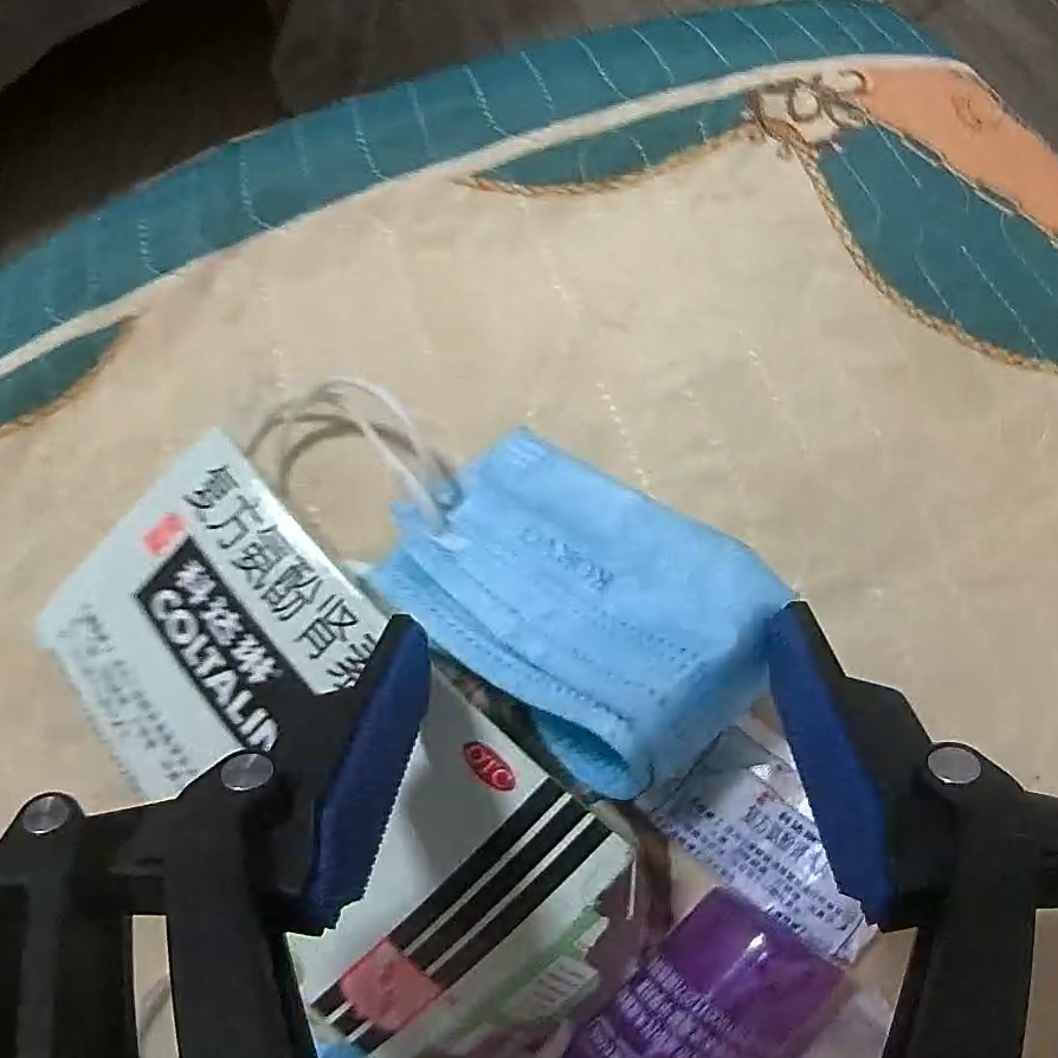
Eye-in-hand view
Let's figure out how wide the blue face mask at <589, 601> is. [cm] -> That'd be about 4.4 cm.
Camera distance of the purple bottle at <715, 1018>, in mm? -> Its depth is about 91 mm.
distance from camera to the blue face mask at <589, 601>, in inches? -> Looks like 5.0 in.
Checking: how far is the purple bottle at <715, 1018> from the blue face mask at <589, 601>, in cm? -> Approximately 7.8 cm.
